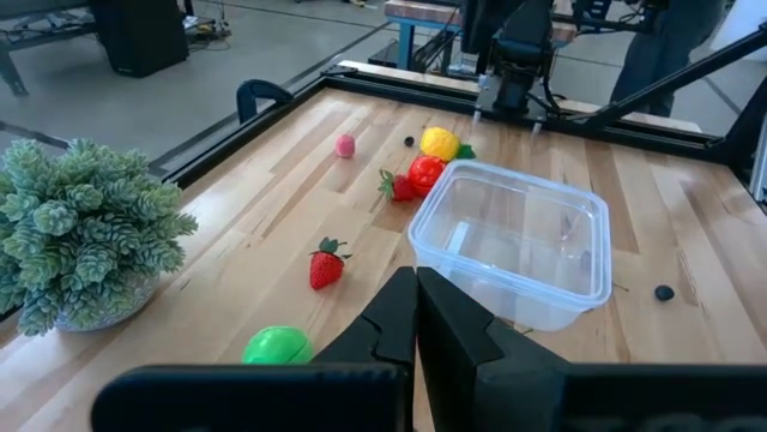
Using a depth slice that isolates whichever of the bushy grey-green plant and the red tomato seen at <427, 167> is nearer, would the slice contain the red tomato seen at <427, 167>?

no

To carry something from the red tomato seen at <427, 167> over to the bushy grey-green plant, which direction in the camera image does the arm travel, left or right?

left

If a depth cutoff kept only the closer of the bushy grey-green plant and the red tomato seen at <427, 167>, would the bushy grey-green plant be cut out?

no

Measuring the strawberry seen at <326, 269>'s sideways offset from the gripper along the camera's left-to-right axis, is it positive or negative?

negative

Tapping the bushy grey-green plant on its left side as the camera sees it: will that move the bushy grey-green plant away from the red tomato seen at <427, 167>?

no

